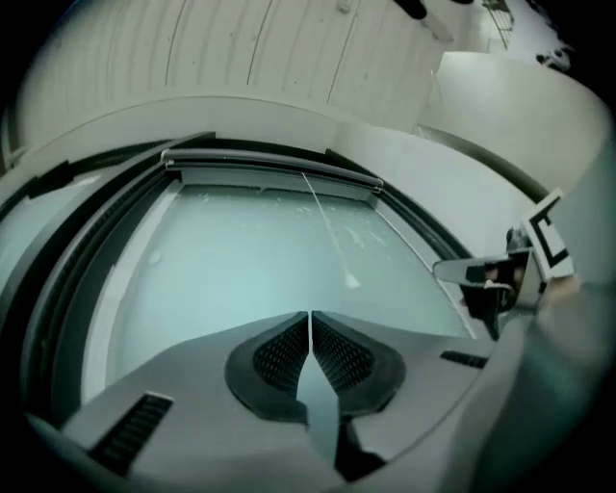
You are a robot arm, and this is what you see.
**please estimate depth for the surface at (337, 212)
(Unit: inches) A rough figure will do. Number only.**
19

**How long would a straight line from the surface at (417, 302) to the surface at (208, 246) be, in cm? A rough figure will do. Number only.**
45

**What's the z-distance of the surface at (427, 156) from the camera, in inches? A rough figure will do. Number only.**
16

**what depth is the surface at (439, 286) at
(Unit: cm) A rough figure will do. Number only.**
33

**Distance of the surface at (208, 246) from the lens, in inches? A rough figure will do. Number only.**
9

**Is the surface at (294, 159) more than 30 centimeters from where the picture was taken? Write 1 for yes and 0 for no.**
1

